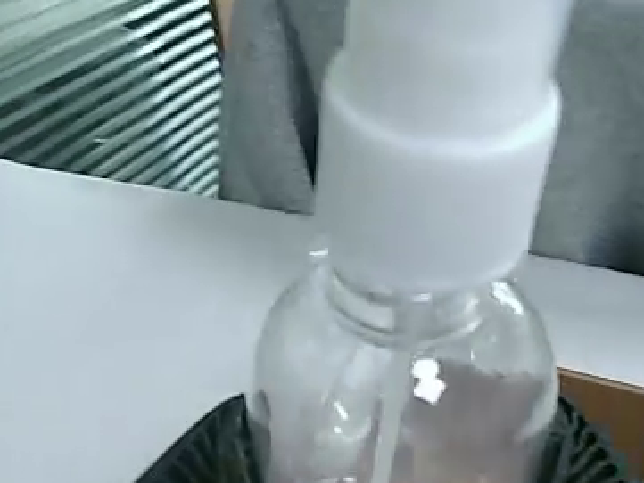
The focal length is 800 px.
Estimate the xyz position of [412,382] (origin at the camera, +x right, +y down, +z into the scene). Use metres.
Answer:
(0.012, 0.018, 0.103)

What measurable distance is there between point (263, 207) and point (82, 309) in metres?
0.152

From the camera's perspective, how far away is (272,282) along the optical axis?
1.687ft

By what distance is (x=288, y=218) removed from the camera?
57.8 centimetres

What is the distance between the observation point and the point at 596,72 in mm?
411

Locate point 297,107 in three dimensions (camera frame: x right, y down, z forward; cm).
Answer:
(-1.6, -8.8, 54.8)

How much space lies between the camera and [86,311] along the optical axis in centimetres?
50.4

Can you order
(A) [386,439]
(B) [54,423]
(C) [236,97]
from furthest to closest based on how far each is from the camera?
(C) [236,97], (B) [54,423], (A) [386,439]

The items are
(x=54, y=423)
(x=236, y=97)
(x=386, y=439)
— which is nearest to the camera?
(x=386, y=439)

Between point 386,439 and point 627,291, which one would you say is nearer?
point 386,439

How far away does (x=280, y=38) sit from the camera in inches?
20.36

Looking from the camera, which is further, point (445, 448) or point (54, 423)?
point (54, 423)

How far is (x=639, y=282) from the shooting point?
1.576 feet

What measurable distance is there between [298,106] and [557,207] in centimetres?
18.6

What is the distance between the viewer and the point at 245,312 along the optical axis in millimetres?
490

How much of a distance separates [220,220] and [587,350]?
0.901ft

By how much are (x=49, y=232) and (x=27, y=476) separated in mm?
228

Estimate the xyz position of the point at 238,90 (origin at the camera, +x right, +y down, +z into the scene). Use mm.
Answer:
(-55, -100, 553)

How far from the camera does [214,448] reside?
0.381 ft

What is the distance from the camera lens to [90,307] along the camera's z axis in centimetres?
50.6

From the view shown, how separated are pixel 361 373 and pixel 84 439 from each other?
0.342 metres

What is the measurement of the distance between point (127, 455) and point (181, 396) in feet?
0.147

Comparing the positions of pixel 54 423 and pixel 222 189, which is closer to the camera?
pixel 54 423
